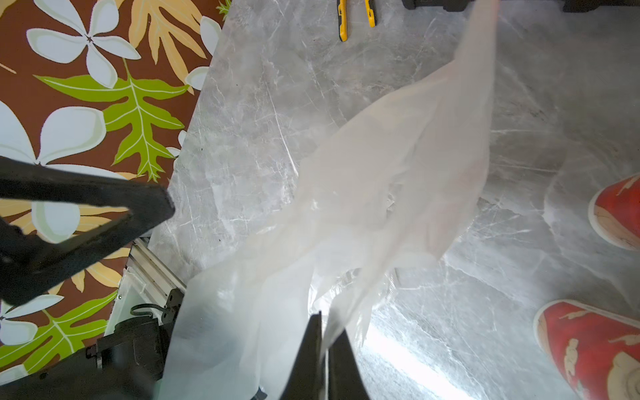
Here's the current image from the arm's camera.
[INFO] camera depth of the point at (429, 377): 25.5 cm
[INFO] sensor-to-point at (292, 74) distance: 40.8 cm
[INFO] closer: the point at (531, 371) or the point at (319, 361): the point at (319, 361)
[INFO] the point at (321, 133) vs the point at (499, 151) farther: the point at (321, 133)
